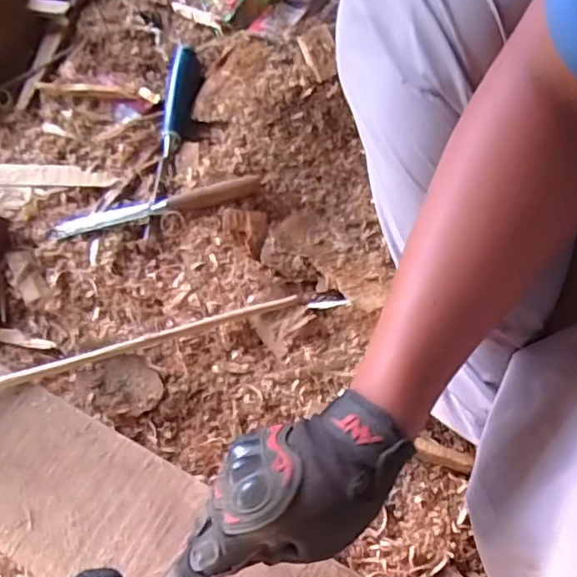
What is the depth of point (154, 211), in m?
0.576
